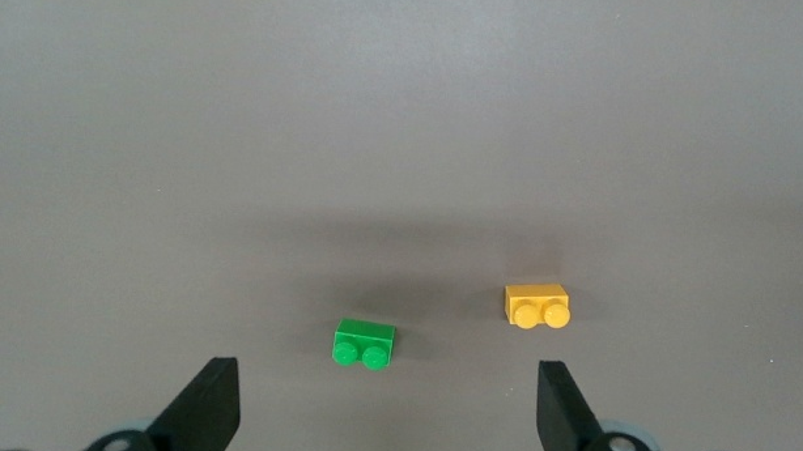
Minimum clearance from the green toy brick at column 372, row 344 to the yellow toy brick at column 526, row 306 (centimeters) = 13
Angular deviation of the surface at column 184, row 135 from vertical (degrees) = 90
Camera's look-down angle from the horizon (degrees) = 76
